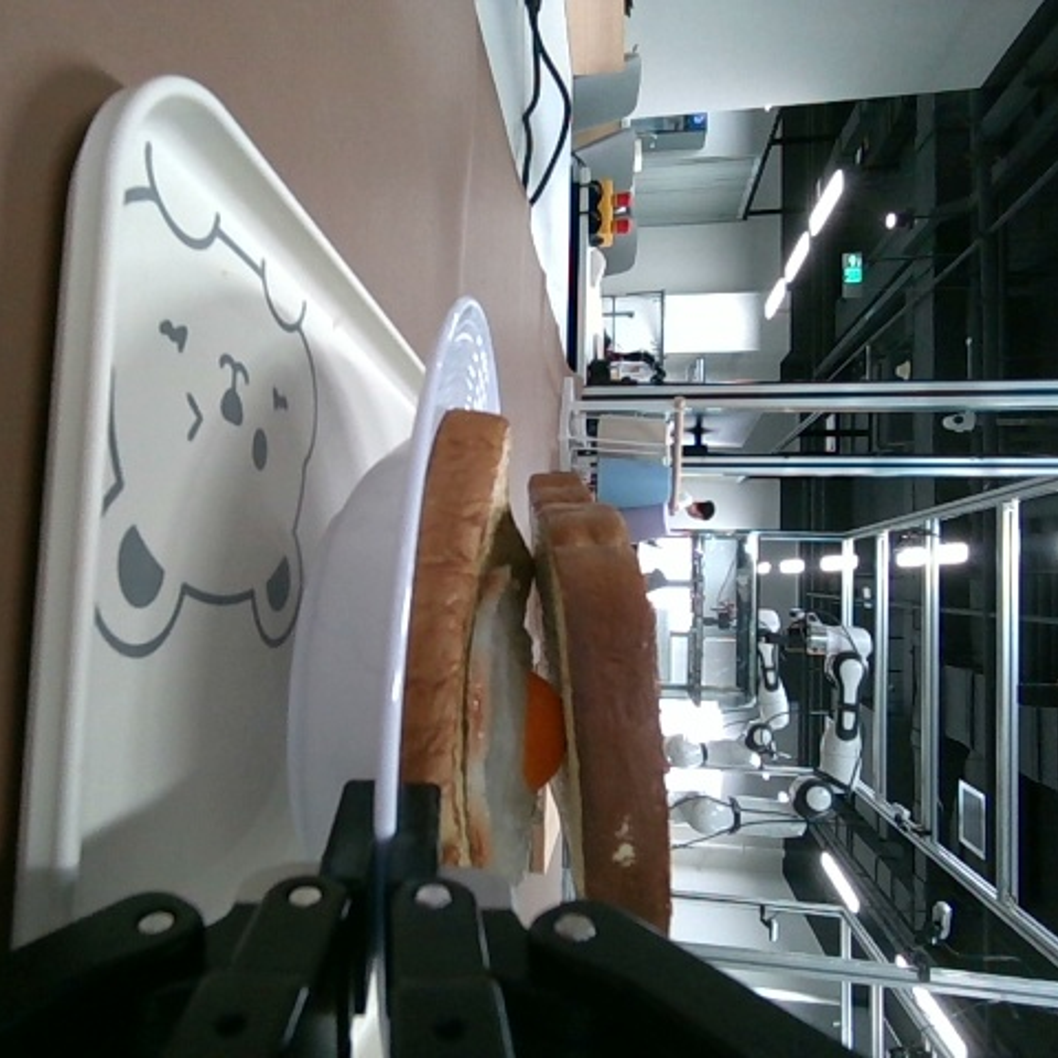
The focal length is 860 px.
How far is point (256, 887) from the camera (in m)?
0.16
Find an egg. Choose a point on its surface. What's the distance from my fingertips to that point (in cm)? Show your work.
Where the fingertips would meet: at (389, 862), depth ≈ 16.4 cm
Egg: at (541, 730), depth ≈ 19.6 cm
Ahead = object depth − fingertip depth = 19.6 − 16.4 = 3.2 cm
Right of the fingertips ≈ 3.3 cm
Down from the fingertips ≈ -1.8 cm
Total distance = √(ahead² + right² + down²) = √(3.2² + 3.3² + (-1.8)²) = 4.9 cm
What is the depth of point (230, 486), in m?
0.21
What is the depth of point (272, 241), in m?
0.22
